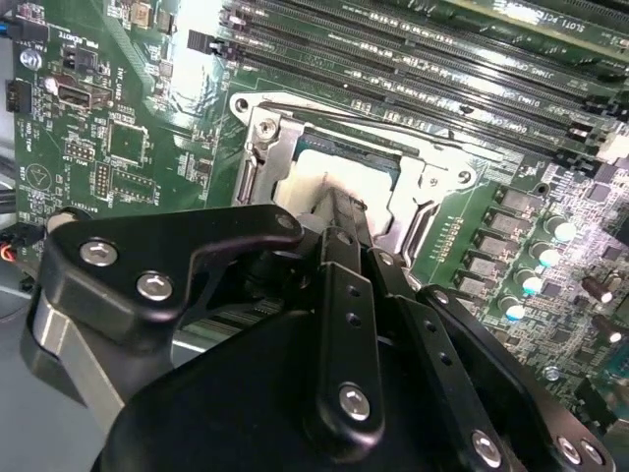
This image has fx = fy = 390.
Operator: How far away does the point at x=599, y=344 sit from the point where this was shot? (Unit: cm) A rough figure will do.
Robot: 18cm
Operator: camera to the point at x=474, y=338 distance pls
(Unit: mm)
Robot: 105mm
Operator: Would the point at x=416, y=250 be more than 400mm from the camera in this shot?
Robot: nope
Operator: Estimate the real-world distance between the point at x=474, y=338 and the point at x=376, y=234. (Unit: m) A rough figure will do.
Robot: 0.07m
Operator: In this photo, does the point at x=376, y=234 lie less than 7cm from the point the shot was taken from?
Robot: nope
